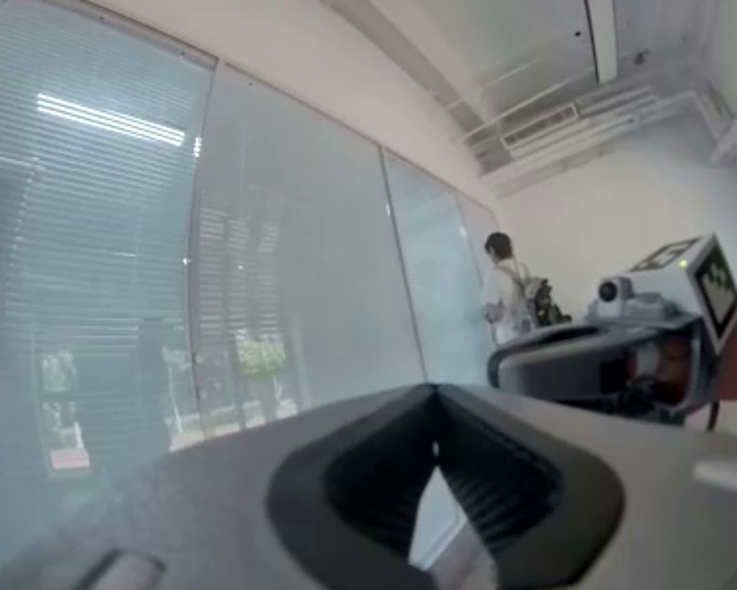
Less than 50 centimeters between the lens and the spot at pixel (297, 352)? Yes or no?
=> no
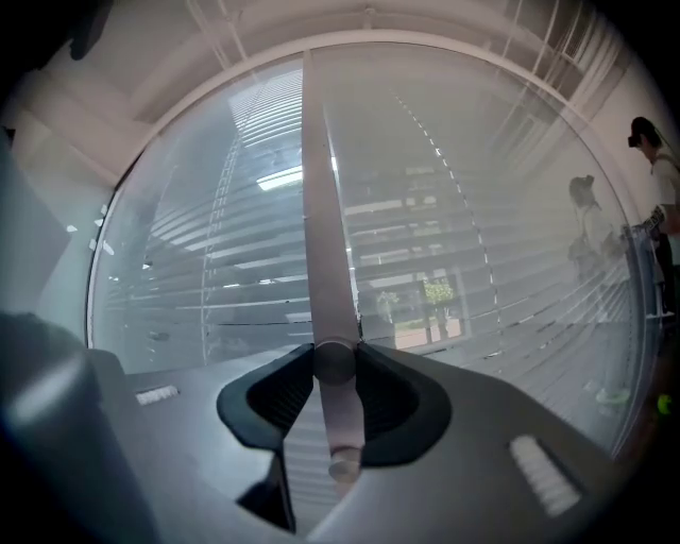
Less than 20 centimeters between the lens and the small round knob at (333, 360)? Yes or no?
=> yes
